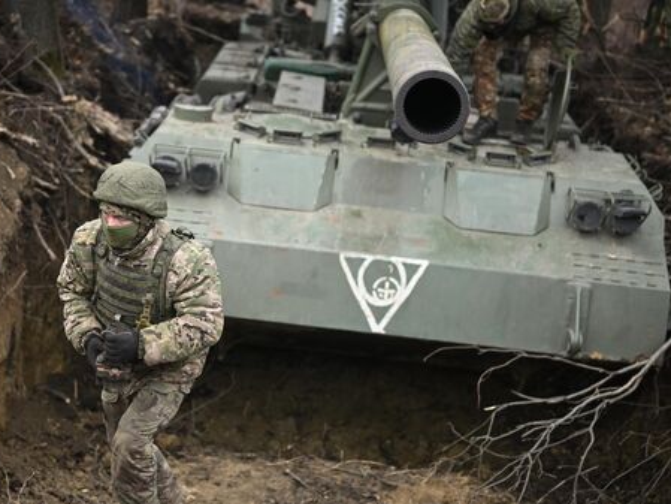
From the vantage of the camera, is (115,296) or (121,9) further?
(121,9)

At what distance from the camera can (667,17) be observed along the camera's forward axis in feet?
33.0

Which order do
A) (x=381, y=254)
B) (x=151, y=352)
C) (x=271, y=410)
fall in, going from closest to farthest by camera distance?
1. (x=151, y=352)
2. (x=381, y=254)
3. (x=271, y=410)

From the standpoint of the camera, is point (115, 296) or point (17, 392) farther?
point (17, 392)

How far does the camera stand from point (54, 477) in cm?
640

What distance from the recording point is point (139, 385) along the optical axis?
5.16m

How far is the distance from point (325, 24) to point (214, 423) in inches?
124

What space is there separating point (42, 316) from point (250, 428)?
1.26 m

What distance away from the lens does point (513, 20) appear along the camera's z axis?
754 cm

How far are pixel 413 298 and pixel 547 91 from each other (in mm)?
1872

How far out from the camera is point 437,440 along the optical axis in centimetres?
751

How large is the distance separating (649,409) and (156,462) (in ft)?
9.70

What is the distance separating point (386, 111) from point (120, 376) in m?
3.14

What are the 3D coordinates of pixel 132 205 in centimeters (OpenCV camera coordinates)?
(-70, -16, 480)

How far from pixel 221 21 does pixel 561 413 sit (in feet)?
19.4

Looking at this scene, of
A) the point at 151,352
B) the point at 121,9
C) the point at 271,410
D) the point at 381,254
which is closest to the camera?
the point at 151,352

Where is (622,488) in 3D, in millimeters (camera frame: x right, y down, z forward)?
(1440, 1185, 6970)

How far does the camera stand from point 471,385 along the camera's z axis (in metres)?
7.77

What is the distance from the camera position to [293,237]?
656cm

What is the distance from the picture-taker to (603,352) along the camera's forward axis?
6.54 meters

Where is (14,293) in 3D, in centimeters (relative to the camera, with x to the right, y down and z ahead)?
(-161, 21, 702)

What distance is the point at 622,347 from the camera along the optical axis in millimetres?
6533

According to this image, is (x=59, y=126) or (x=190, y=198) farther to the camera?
(x=59, y=126)
